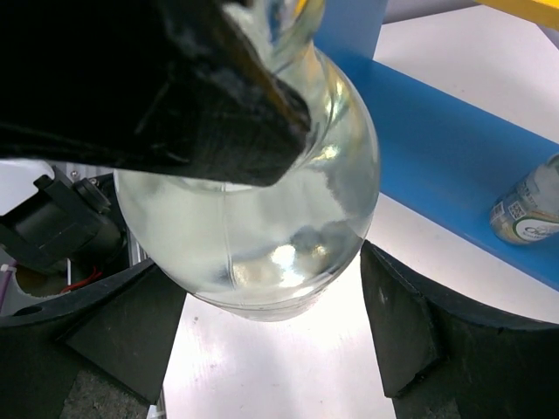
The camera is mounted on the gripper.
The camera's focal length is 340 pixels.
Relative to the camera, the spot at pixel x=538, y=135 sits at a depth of 48.2 centimeters.
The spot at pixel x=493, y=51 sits 56.6 centimeters from the camera.
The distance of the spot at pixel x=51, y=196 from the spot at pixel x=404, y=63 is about 52.6 centimeters.
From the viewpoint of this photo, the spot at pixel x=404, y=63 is 55.6 centimeters away.
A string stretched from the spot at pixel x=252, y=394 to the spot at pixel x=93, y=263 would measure 23.4 centimeters.
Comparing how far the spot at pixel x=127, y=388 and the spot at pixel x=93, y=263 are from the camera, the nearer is the spot at pixel x=127, y=388.
